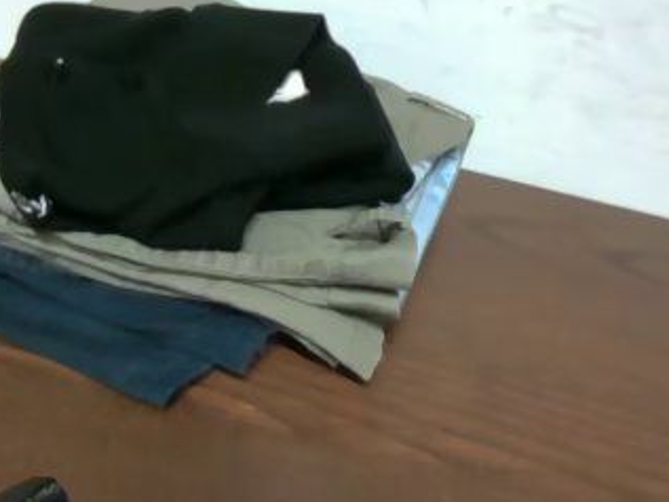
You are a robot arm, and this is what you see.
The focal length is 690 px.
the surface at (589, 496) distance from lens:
12.2 in.
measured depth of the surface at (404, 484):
11.9 in.
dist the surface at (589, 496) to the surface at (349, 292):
6.0 in.
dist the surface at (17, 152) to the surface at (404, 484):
9.5 in.
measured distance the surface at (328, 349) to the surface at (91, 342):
4.4 in.
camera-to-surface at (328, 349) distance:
13.2 in.
